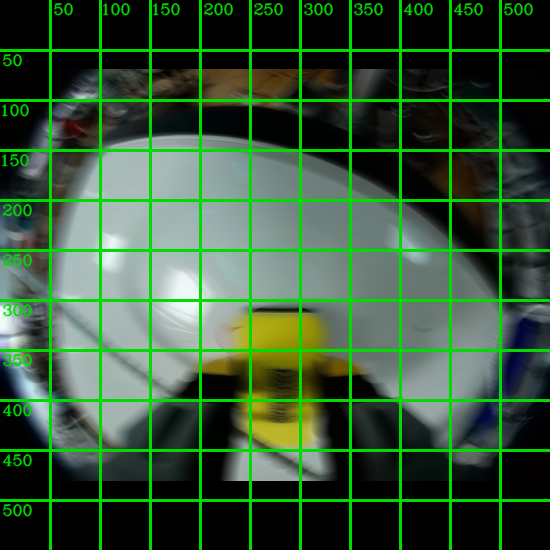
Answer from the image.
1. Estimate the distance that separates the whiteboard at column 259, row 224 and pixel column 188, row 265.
~61 mm
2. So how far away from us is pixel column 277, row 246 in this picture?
~122 mm
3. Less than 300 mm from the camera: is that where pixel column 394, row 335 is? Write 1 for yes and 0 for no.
1
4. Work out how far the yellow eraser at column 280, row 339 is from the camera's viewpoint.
~92 mm
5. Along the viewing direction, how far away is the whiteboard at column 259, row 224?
~122 mm
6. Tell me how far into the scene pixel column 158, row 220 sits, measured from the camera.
~124 mm
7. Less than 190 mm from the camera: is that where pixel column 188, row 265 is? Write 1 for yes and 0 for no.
1
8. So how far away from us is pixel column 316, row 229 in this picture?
~122 mm
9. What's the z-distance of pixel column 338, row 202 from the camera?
~121 mm
